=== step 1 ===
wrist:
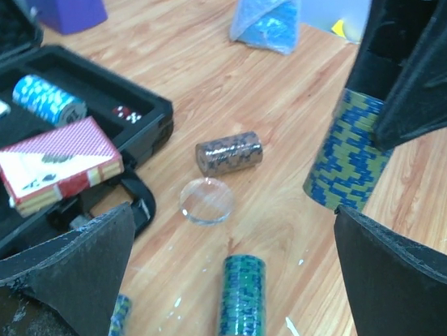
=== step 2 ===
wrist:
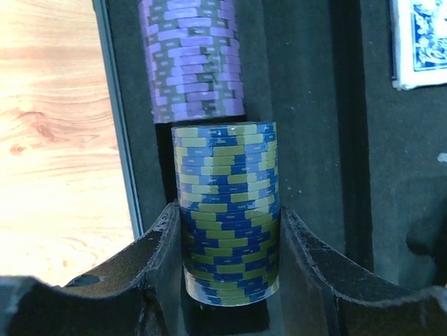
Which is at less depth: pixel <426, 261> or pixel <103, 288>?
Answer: pixel <103, 288>
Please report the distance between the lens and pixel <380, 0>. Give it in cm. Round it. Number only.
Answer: 14
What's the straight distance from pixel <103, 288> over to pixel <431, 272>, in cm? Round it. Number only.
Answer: 17
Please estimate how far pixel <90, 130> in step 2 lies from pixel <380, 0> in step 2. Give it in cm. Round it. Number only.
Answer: 16
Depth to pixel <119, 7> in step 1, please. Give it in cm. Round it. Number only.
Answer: 66
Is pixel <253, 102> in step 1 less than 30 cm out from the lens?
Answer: no
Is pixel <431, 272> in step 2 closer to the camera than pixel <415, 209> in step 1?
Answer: yes
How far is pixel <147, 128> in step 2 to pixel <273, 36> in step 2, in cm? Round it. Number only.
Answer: 7
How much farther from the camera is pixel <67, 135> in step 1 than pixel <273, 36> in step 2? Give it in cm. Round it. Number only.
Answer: 17
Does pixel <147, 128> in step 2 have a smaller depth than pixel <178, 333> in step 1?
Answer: yes
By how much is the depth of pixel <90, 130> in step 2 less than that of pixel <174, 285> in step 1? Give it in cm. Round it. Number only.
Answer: 11
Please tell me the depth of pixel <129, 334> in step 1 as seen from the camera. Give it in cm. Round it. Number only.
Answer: 29
